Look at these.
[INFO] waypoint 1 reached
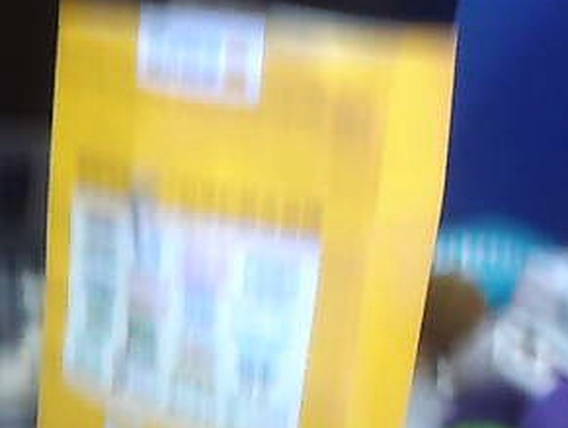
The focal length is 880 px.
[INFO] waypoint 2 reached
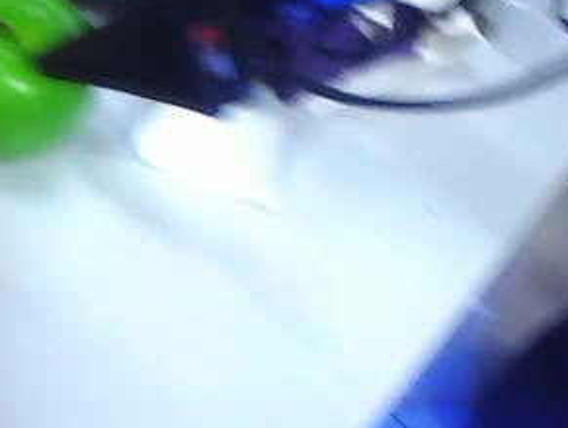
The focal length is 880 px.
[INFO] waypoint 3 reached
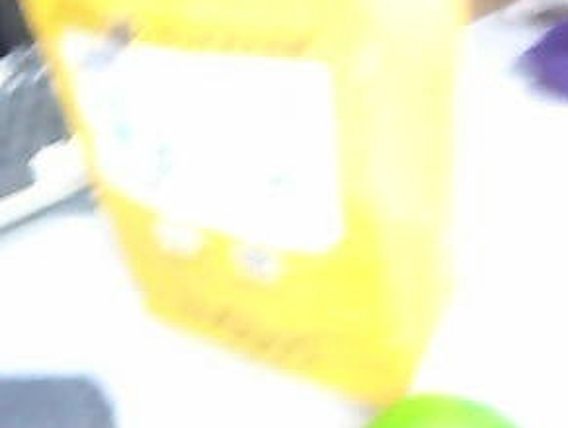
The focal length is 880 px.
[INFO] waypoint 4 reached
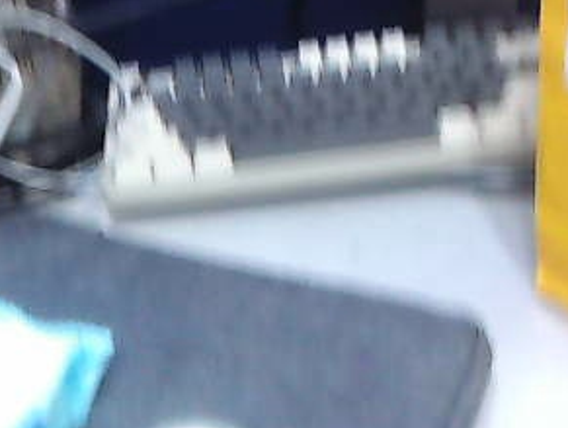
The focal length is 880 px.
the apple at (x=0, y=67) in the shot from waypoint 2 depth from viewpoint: 35.9cm
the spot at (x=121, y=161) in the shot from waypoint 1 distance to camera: 36.9cm
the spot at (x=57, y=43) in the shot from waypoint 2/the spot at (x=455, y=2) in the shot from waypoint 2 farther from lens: the spot at (x=455, y=2) in the shot from waypoint 2
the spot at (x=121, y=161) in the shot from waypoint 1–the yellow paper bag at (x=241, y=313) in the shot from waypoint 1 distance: 8.0cm
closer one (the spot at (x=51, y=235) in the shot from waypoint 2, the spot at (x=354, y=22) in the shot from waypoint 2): the spot at (x=51, y=235) in the shot from waypoint 2
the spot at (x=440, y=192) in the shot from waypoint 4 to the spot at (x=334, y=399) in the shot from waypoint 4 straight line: 21.5cm
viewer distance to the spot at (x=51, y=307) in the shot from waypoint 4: 40.7cm
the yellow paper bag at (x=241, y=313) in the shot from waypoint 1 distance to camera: 36.4cm
